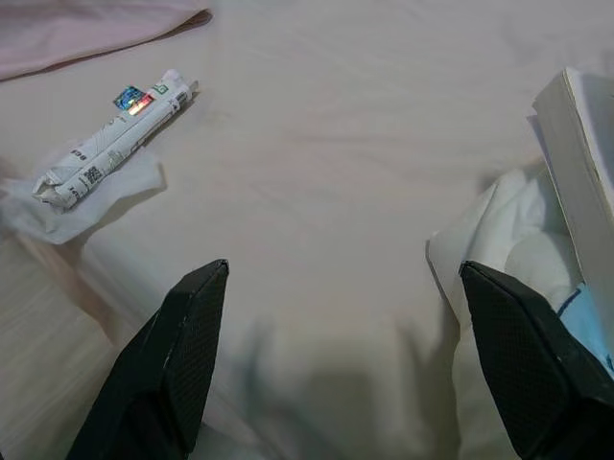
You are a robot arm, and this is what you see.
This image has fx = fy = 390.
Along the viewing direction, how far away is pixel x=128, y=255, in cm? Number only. 25.3
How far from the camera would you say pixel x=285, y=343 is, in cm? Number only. 21.2
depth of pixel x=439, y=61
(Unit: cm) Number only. 33.9
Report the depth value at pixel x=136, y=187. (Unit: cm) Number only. 26.7
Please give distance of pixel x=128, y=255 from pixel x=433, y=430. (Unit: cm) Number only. 20.4
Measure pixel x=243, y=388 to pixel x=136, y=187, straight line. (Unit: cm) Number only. 15.0
